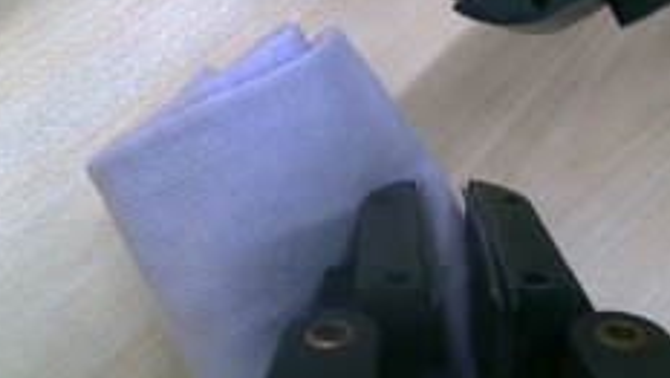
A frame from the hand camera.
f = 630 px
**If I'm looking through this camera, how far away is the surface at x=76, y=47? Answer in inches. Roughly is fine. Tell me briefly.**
Along the camera's viewing axis, the surface at x=76, y=47 is 5 in out.

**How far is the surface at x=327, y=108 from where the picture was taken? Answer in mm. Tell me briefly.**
The surface at x=327, y=108 lies at roughly 86 mm from the camera.

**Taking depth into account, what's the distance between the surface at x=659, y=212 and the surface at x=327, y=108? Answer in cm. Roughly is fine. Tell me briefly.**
distance from the surface at x=659, y=212 to the surface at x=327, y=108 is roughly 10 cm

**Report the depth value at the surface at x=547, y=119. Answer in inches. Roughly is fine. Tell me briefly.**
The camera is separated from the surface at x=547, y=119 by 5 in.

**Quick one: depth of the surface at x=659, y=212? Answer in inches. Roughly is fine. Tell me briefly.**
The range from the camera to the surface at x=659, y=212 is 6 in.

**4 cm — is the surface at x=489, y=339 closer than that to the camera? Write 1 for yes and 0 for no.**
0

